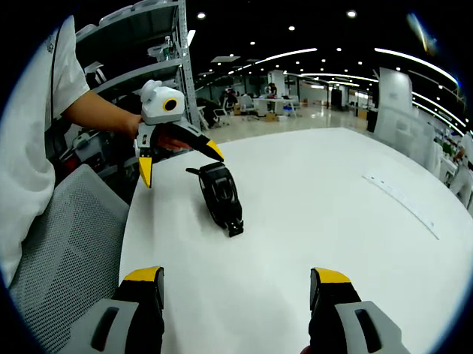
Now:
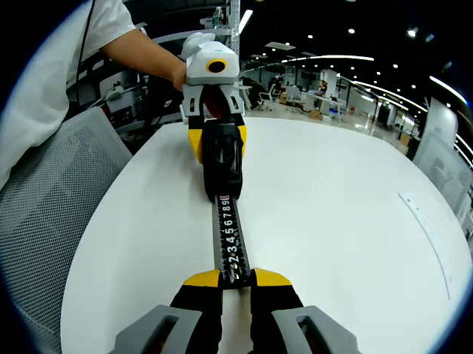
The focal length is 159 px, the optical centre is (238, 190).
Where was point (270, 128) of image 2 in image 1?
[240, 150]
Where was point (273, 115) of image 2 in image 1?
[231, 128]
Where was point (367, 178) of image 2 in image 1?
[332, 170]
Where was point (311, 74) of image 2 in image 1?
[258, 78]
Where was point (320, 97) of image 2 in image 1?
[273, 99]
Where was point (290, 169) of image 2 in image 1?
[269, 183]
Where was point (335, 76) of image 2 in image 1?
[283, 75]
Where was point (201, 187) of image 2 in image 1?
[209, 218]
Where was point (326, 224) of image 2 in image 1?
[308, 217]
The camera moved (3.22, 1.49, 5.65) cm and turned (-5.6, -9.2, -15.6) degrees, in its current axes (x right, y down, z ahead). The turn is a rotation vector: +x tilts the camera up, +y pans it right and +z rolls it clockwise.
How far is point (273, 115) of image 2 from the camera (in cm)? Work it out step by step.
Match in image 1: (231, 128)
Lens distortion: too large to triangulate
Depth by eye ≈ 340.0 cm
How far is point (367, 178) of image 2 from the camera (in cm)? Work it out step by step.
Match in image 1: (332, 170)
Lens distortion: too large to triangulate
Depth by eye ≈ 23.9 cm
